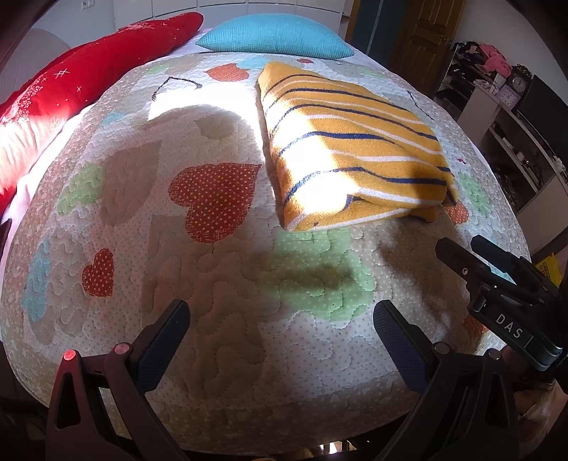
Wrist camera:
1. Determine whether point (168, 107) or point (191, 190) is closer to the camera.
Point (191, 190) is closer.
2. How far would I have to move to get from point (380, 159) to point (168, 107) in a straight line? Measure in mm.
Best guess: 330 millimetres.
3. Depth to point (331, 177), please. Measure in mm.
About 142 millimetres from the camera.
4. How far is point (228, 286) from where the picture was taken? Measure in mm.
Around 148 millimetres.
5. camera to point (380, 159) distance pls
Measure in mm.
Roughly 168 millimetres.
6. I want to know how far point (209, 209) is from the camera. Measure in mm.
Close to 184 millimetres.
